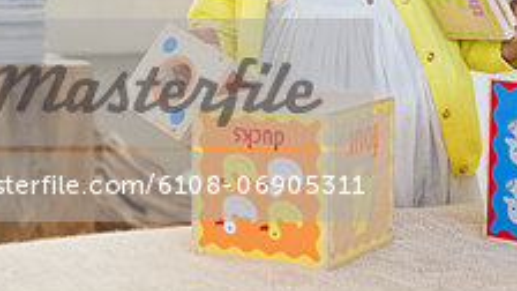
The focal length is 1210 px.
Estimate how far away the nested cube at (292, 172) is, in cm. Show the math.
Edges: (191, 182), (393, 182)
Actual span ≈ 15.0 cm
Apparent span = 393 − 191 = 202 px
Depth = focal length × actual span ÷ apparent span = 1210 × 15.0 ÷ 202 = 89.9 cm
